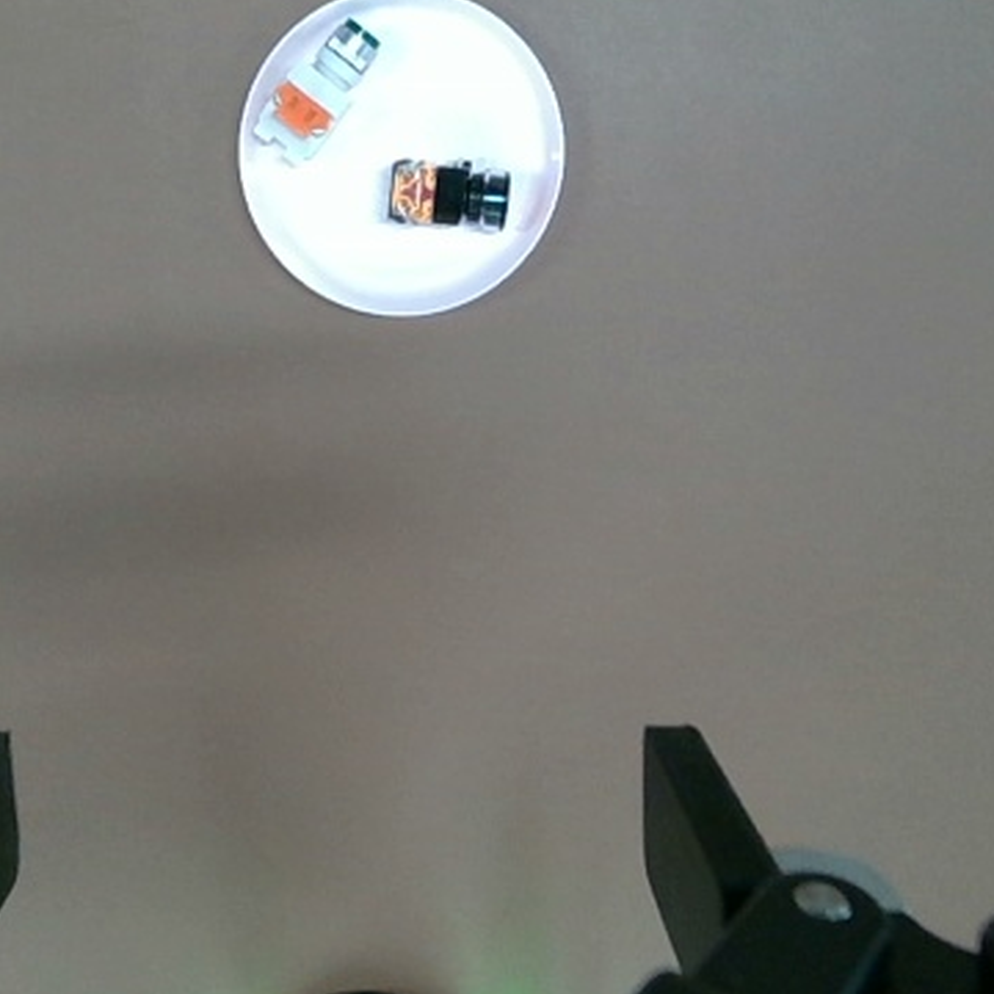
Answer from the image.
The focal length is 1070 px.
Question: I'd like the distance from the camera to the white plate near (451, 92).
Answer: That's 24.3 in.

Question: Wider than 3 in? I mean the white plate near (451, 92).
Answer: Yes.

